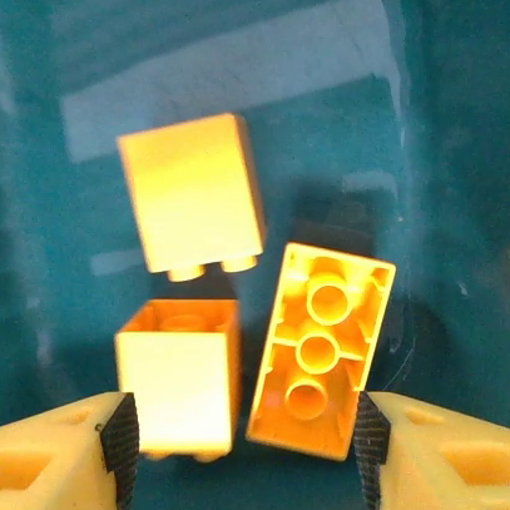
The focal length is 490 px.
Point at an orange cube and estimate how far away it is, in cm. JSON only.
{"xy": [178, 345], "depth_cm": 14.3}
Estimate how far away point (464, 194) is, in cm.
13.2
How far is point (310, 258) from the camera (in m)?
0.148
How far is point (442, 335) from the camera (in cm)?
15.2
